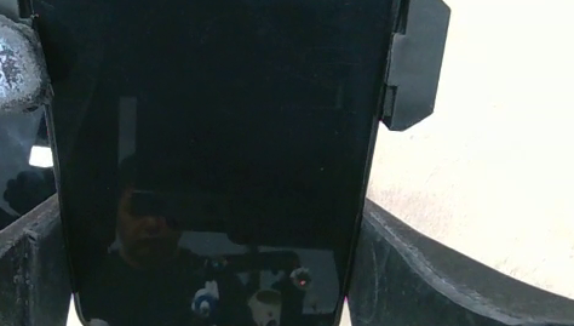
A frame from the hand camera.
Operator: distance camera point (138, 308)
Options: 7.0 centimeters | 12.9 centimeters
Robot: 12.9 centimeters
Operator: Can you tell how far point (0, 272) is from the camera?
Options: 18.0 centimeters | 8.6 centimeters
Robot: 8.6 centimeters
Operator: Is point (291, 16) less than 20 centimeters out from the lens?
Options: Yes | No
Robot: Yes
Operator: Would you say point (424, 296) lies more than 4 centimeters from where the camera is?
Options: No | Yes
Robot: Yes
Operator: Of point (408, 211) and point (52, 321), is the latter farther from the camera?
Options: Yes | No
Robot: No
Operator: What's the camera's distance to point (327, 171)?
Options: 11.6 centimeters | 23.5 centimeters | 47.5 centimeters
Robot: 11.6 centimeters
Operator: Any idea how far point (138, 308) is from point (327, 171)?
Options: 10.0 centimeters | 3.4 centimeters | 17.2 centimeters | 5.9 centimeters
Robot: 5.9 centimeters
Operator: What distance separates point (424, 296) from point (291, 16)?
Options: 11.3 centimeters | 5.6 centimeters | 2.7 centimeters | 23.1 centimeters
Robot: 5.6 centimeters
